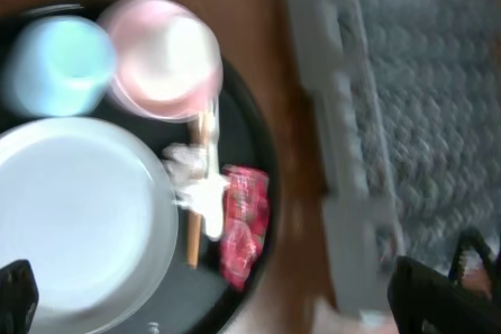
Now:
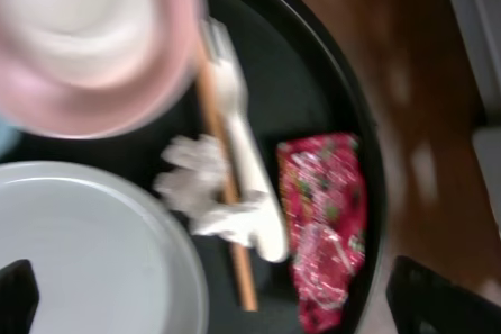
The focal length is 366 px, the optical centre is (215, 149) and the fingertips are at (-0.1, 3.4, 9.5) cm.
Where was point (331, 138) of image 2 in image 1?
[257, 173]
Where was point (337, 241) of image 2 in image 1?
[249, 234]
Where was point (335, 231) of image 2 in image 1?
[249, 228]
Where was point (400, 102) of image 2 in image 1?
[290, 171]
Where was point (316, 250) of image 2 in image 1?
[237, 236]
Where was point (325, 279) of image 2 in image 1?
[238, 256]
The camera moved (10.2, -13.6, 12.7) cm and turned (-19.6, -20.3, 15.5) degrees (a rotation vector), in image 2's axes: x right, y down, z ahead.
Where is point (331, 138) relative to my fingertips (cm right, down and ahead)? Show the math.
In image 1: (257, 173)
Lens distortion: small
Corrected for the turn = (257, 173) rotated by (19.6, 20.3, -15.5) degrees = (392, 6)
Disparity in y = 6 - 138 = -132 px
Pixels from centre = 6 - 149 = -143 px
Depth = (focal length × move down - pixels from centre × move ahead) / disparity = (366 × (-13.6) - (-143) × 12.7) / (-132) = (-4977.6 - (-1816.1)) / (-132) = -3161.5 / (-132) = 24.0 cm
Right of the camera = (x - centre x) × depth / focal length = (331 - 215) × 24.0 / 366 = 7.6 cm
Down from the camera = (y - centre y) × depth / focal length = (138 - 149) × 24.0 / 366 = -0.7 cm
Offset = (right, down, depth) - fingertips = (7.6, -0.7, 24.0) - (-0.1, 3.4, 9.5) = (7.7, -4.1, 14.5) cm
If I closed now, would that point be between the fingertips? no
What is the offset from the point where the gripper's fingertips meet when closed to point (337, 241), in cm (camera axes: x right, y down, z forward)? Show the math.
In image 1: (249, 234)
Lens distortion: small
Corrected for the turn = (249, 234) rotated by (19.6, 20.3, -15.5) degrees = (395, 77)
Disparity in y = 77 - 241 = -164 px
Pixels from centre = 77 - 149 = -72 px
Depth = (focal length × move down - pixels from centre × move ahead) / disparity = (366 × (-13.6) - (-72) × 12.7) / (-164) = (-4977.6 - (-914.4)) / (-164) = -4063.2 / (-164) = 24.8 cm
Right of the camera = (x - centre x) × depth / focal length = (337 - 215) × 24.8 / 366 = 8.3 cm
Down from the camera = (y - centre y) × depth / focal length = (241 - 149) × 24.8 / 366 = 6.2 cm
Offset = (right, down, depth) - fingertips = (8.3, 6.2, 24.8) - (-0.1, 3.4, 9.5) = (8.4, 2.8, 15.3) cm
If I closed now, would that point be between the fingertips? no
